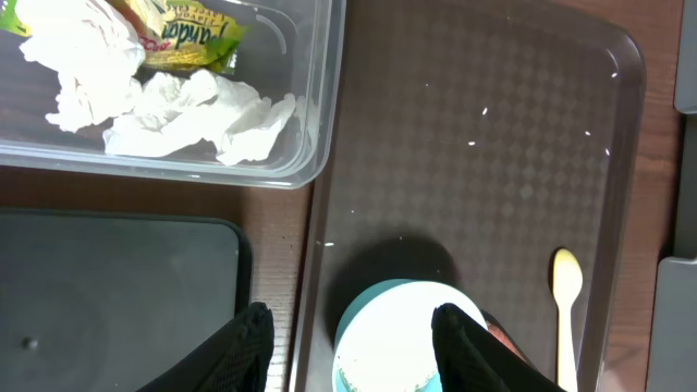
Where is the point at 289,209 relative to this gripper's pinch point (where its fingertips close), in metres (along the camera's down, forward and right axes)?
(-0.024, 0.170, -0.046)

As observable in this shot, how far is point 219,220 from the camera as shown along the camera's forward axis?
250 mm

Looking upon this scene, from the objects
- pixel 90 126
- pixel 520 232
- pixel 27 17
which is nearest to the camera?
pixel 27 17

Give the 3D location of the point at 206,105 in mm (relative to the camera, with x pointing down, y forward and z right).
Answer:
(-56, 216, -89)

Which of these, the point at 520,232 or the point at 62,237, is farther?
the point at 520,232

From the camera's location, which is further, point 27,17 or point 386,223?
point 386,223

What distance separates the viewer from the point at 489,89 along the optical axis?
0.994 ft

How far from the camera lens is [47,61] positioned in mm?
185

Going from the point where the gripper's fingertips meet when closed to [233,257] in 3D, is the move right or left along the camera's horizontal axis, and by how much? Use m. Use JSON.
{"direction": "left", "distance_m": 0.084}

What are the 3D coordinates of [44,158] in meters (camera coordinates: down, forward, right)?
(-0.023, 0.215, -0.188)

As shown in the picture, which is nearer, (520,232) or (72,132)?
(72,132)

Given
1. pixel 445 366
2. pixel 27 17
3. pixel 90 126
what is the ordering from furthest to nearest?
pixel 90 126, pixel 27 17, pixel 445 366

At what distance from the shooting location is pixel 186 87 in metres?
0.211

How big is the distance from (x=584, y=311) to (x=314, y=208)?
0.287 meters

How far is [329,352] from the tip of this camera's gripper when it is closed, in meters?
0.205

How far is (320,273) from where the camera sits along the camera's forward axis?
273 millimetres

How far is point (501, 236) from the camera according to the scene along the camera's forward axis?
315 millimetres

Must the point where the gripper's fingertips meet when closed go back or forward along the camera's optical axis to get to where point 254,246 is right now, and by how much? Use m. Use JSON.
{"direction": "forward", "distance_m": 0.165}

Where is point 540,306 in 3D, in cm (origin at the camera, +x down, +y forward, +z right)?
(10.3, 33.0, 17.8)

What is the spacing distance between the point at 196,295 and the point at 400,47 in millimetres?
242

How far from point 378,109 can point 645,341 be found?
380mm

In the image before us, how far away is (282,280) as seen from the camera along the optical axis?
267mm

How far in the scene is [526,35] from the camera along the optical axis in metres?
0.310

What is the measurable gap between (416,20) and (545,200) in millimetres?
198

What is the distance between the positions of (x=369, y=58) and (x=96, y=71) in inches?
7.04

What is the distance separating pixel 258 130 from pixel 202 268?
0.110 m

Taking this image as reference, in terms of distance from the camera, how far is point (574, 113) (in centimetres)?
32.8
